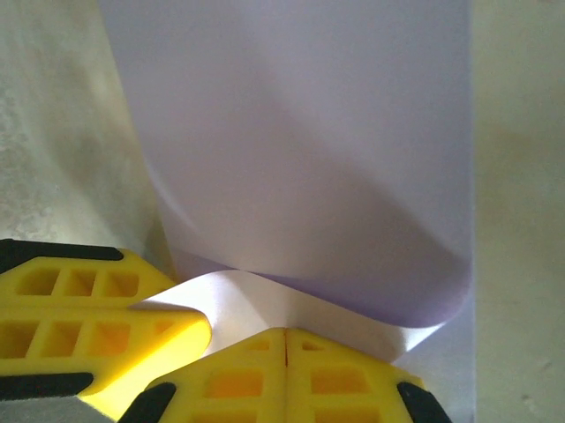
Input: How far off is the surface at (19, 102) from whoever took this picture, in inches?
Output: 7.8 in.
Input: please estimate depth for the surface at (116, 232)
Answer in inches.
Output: 6.2 in.
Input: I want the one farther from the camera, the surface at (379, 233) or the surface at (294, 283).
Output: The surface at (294, 283).
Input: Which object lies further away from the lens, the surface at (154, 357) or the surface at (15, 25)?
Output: The surface at (15, 25).
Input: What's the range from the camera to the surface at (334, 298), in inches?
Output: 3.1 in.
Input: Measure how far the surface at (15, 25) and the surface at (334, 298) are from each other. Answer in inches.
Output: 7.7 in.
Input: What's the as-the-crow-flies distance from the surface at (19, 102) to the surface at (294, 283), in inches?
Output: 8.2 in.
